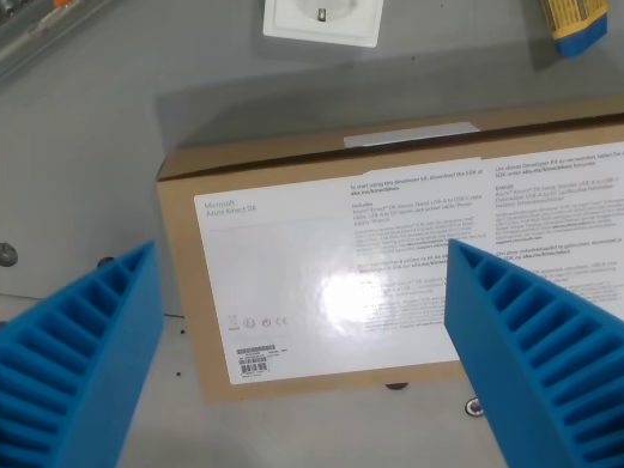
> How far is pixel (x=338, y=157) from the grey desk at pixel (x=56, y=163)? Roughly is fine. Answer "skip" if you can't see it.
19 centimeters
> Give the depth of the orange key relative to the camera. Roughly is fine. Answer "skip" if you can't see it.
skip
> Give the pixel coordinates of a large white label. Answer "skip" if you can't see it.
(x=392, y=266)
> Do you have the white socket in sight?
Yep
